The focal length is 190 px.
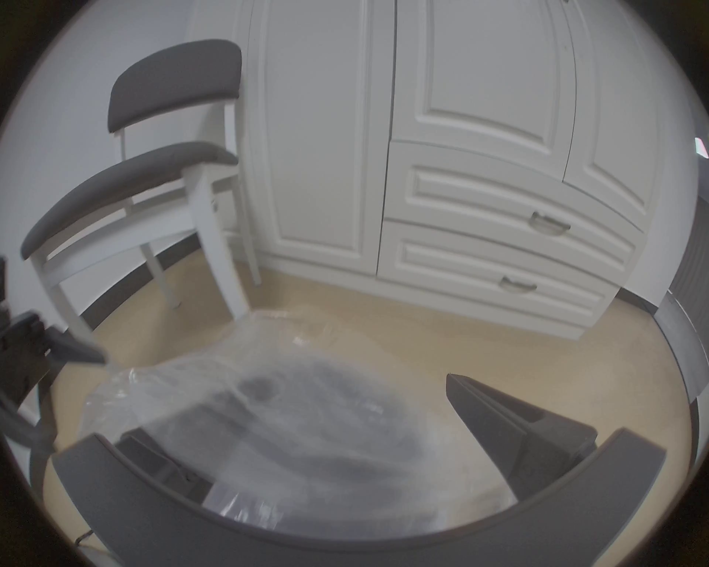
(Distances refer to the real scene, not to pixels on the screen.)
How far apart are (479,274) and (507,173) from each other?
256mm

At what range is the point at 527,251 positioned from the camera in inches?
14.43

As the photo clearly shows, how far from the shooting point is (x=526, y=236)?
0.35 meters

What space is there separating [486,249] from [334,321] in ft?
1.45

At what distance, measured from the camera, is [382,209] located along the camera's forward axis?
0.45 m

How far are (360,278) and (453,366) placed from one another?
367 mm

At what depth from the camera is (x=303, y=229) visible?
0.56 m

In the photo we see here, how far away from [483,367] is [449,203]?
0.41 metres

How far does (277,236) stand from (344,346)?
0.42 meters

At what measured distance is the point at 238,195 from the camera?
452 mm

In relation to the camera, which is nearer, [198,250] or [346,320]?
[346,320]

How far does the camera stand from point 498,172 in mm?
303

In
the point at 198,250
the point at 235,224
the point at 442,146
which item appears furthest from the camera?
the point at 198,250

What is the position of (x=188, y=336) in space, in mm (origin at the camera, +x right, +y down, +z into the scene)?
(-493, 153, 447)

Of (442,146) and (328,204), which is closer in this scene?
(442,146)

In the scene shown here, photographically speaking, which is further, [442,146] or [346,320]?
[346,320]

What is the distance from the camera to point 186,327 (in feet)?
1.54

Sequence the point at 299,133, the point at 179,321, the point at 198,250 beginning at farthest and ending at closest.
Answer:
the point at 198,250 → the point at 179,321 → the point at 299,133

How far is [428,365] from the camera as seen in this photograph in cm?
42.5

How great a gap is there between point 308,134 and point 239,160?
26.2 cm

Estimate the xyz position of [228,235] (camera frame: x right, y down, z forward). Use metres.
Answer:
(-0.518, -0.202, 0.685)

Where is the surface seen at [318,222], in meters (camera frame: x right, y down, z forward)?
(-0.103, -0.179, 0.528)

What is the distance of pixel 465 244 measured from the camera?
42.2 centimetres
